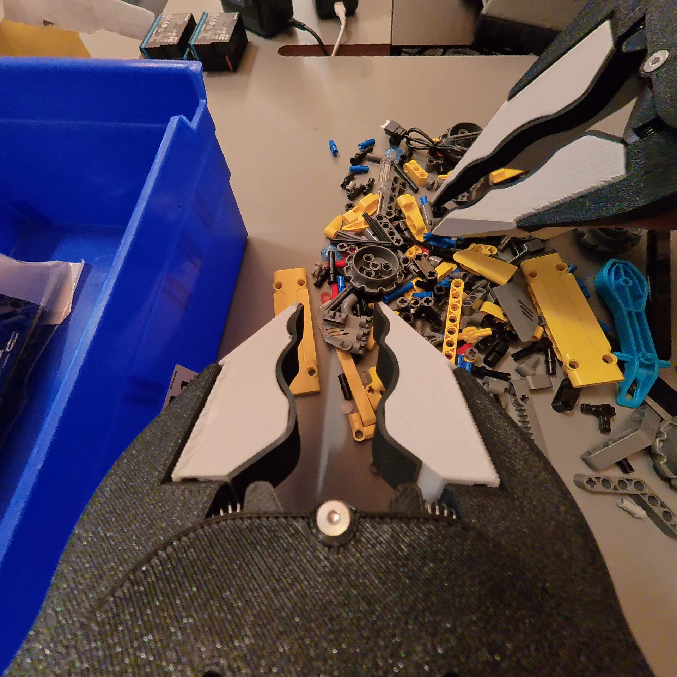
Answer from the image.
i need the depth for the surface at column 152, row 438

7.0 cm from the camera.

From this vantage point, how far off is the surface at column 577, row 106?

Roughly 12.3 cm.

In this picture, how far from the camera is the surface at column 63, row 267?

21.1 cm from the camera.

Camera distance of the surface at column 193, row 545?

It's roughly 4.8 cm from the lens.

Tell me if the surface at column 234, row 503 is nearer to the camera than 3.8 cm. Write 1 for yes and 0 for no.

0

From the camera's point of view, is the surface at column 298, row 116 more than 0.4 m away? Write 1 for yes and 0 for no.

0

